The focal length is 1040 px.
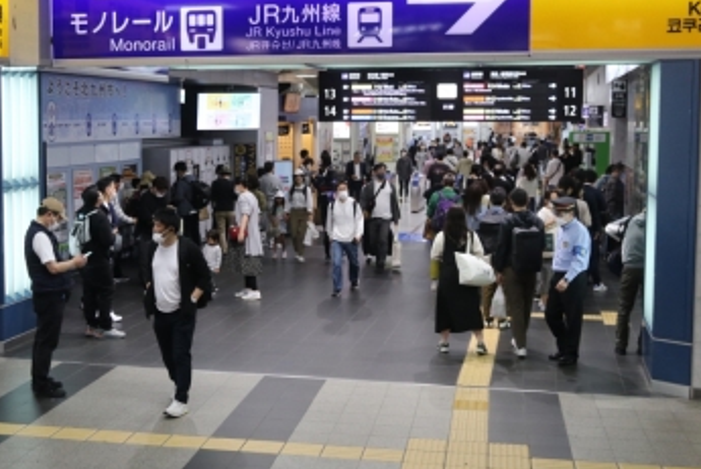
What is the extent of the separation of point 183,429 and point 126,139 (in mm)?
7713

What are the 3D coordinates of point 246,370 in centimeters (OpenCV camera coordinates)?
(-88, 114, 874)

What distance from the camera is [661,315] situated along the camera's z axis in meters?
8.21

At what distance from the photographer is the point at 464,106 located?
14143 mm

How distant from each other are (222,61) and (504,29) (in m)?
2.28

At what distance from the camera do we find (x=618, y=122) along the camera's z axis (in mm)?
20152

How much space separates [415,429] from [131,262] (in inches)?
336

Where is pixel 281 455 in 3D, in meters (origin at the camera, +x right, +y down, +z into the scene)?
(-0.44, 1.39, 6.56)

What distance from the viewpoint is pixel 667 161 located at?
26.7 ft

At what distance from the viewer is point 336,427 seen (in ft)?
23.6

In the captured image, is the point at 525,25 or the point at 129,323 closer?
the point at 525,25

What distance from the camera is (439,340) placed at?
32.4 feet

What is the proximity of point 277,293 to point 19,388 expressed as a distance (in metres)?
5.11

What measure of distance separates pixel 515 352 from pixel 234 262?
576 centimetres

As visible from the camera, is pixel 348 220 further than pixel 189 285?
Yes

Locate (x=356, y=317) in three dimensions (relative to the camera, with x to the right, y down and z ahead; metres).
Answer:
(0.06, 0.89, 11.21)

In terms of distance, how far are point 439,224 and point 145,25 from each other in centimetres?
504

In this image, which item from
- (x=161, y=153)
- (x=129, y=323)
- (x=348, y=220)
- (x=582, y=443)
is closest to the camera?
(x=582, y=443)

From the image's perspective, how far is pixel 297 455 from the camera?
259 inches

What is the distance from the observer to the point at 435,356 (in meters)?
9.43

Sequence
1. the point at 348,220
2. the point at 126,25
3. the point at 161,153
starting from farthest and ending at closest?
the point at 161,153
the point at 348,220
the point at 126,25

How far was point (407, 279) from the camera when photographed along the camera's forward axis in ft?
46.0
